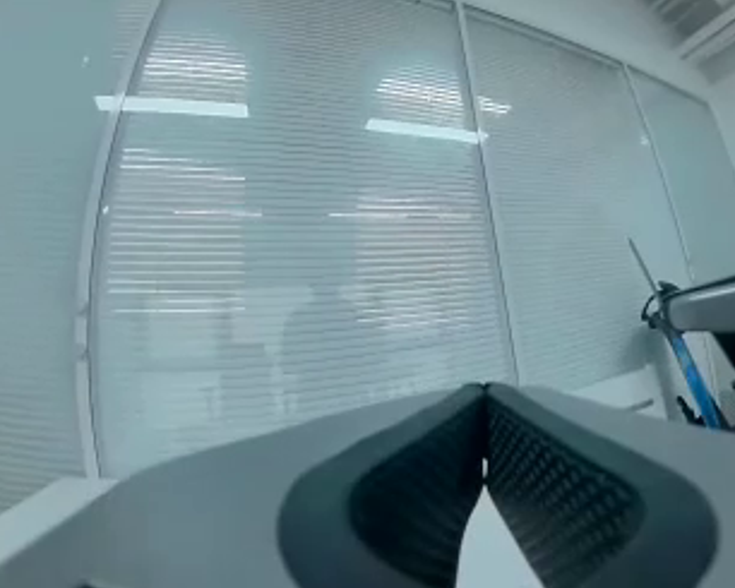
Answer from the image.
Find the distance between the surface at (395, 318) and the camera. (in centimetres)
98.8
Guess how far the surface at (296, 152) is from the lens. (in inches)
38.5
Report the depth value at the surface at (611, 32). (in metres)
1.485
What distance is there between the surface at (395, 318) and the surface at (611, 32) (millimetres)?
2200
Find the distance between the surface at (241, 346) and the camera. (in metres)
0.892
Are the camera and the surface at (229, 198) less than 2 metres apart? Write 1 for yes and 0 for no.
1
